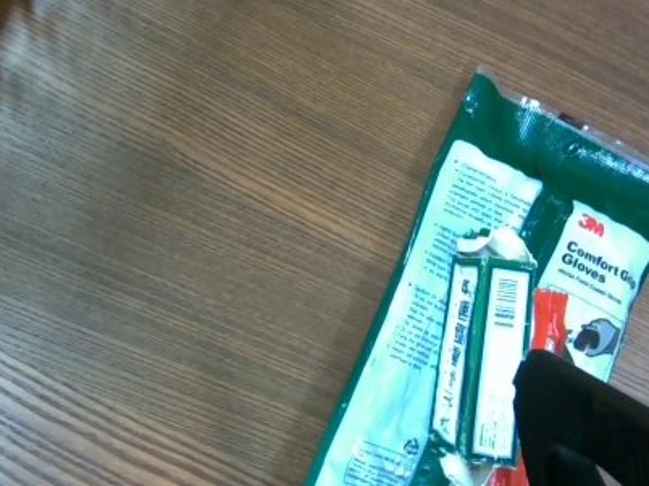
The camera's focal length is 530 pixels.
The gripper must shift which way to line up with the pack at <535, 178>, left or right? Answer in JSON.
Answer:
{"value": "right"}
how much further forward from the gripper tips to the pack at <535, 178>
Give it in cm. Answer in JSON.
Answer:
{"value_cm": 18.2}
